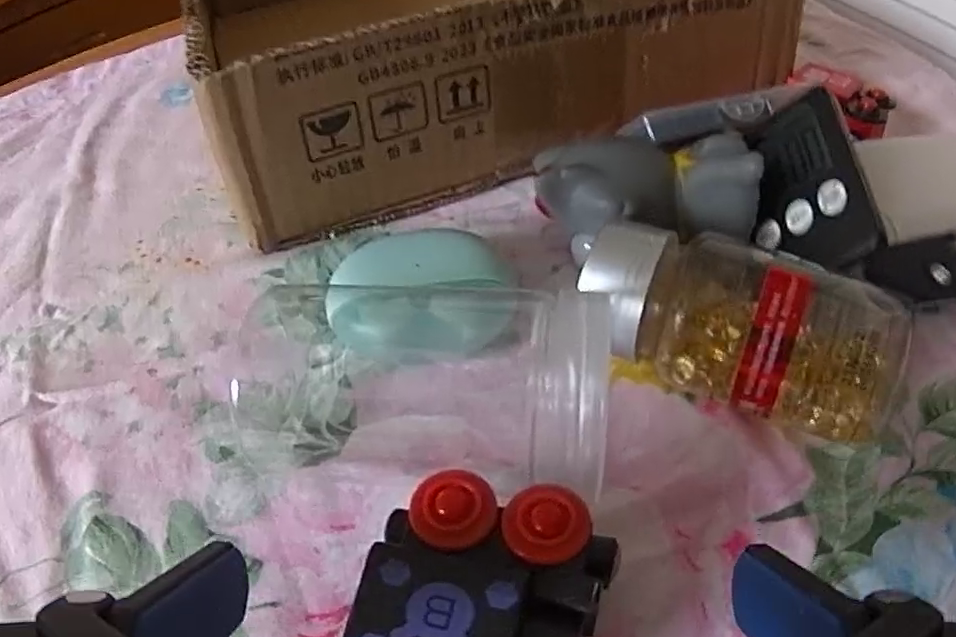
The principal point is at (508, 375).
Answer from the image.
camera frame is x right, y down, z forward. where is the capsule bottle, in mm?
69, -9, 182
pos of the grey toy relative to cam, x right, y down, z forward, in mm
49, -58, 223
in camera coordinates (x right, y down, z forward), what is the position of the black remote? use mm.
107, -62, 225
